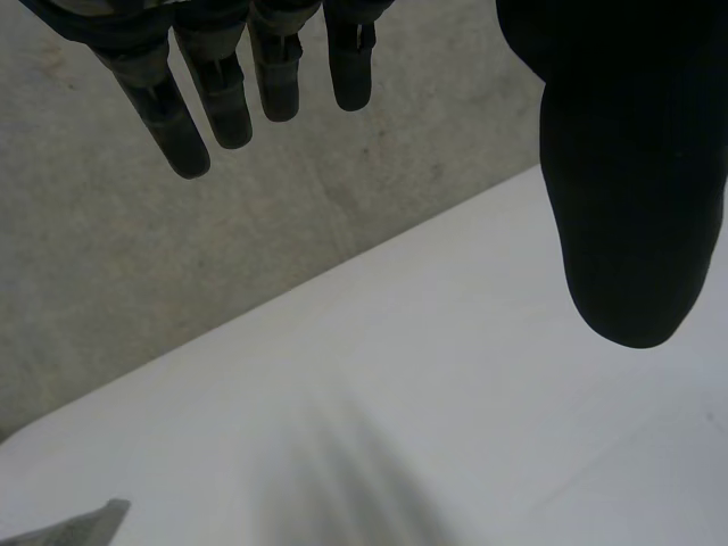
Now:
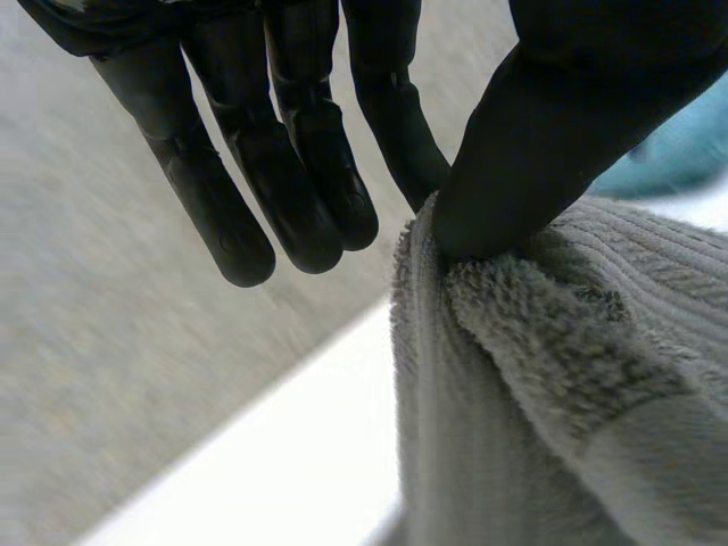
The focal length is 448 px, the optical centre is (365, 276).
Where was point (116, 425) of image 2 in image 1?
[167, 281]
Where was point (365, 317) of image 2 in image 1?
[407, 233]
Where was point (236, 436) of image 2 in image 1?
[275, 311]
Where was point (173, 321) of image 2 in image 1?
[233, 196]
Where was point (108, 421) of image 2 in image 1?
[161, 275]
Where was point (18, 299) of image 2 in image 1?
[100, 143]
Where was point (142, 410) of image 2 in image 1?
[192, 272]
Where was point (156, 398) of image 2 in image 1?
[206, 265]
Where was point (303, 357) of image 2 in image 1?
[342, 258]
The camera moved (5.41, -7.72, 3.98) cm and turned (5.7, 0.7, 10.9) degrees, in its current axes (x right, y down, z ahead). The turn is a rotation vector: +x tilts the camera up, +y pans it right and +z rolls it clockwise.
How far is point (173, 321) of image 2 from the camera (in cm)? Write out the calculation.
In image 1: (233, 196)
Lens distortion: small
Without the rotation = (233, 196) rotated by (-5.7, -0.7, -10.9) degrees = (220, 267)
Shift in y = 267 - 321 = -54 px
Pixels from centre = 267 - 276 = -9 px
Depth = (focal length · move down - pixels from centre · move ahead) / shift = (448 · (-7.72) - (-9) · 3.98) / (-54) = (-3458.56 - (-35.82)) / (-54) = -3422.74 / (-54) = 63.4 cm
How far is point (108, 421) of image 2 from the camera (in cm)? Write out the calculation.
In image 1: (161, 275)
Lens distortion: small
Without the rotation = (161, 275) rotated by (-5.7, -0.7, -10.9) degrees = (160, 359)
Shift in y = 359 - 421 = -62 px
Pixels from centre = 359 - 276 = 83 px
Depth = (focal length · move down - pixels from centre · move ahead) / shift = (448 · (-7.72) - 83 · 3.98) / (-62) = (-3458.56 - 330.34) / (-62) = -3788.9 / (-62) = 61.1 cm
